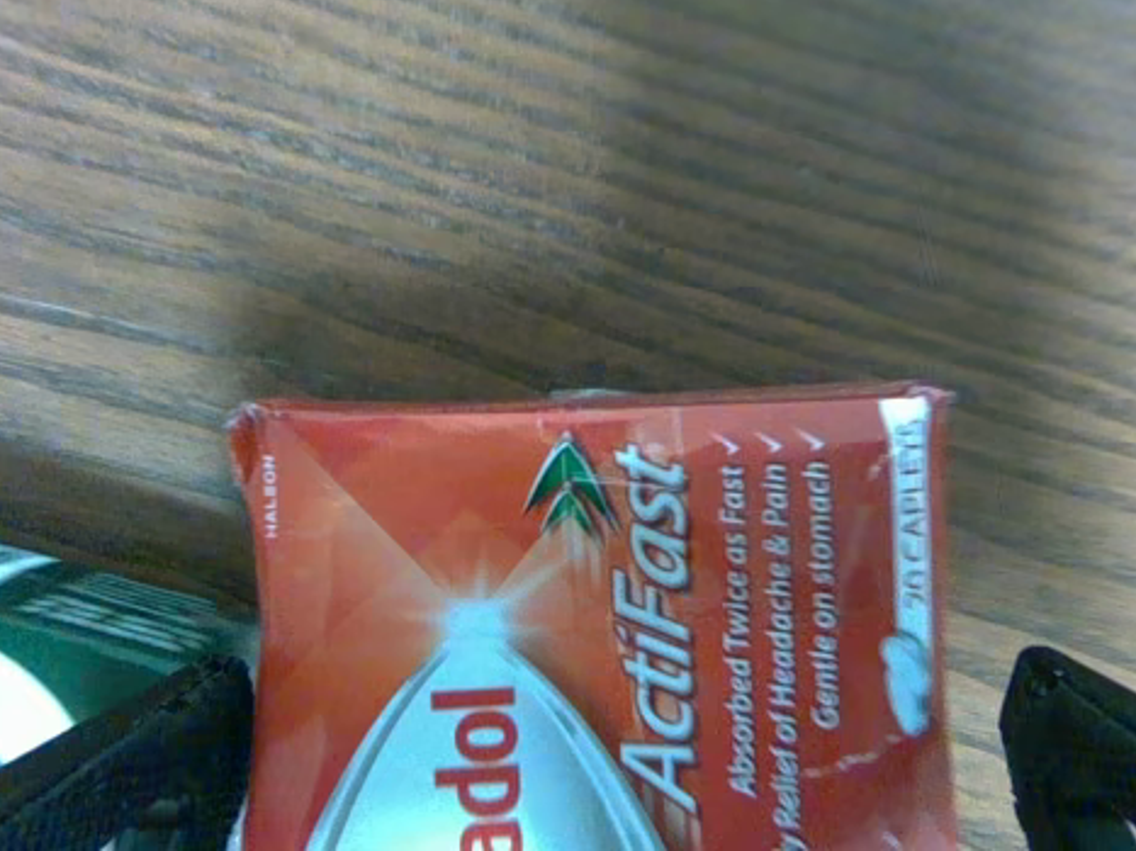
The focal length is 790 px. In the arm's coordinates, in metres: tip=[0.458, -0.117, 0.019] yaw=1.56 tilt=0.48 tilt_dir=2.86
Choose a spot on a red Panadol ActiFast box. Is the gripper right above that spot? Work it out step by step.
Red Panadol ActiFast box: pixel (594, 587)
Spot straight below the gripper: (603, 695)
Offset right in the image ≈ -0.002 m
Offset up in the image ≈ 0.015 m
Image right, in the arm's axes = (cos(yaw), sin(yaw)) = (cos(1.56), sin(1.56)) = (0.011, 1.000)
Image up, in the arm's axes = (-sin(yaw), cos(yaw)) = (-1.000, 0.011)
Move = offset right × image right + offset up × image up = -0.002 × (0.011, 1.000) + 0.015 × (-1.000, 0.011) = (-0.015, -0.002) m
Goal = tip + move = (0.458, -0.117) + (-0.015, -0.002) = (0.443, -0.119) m
Distance to move = √((-0.015)² + (-0.002)²) = 0.015 m
Lined up (within 0.02 m)? 0.015 < 0.02, so yes
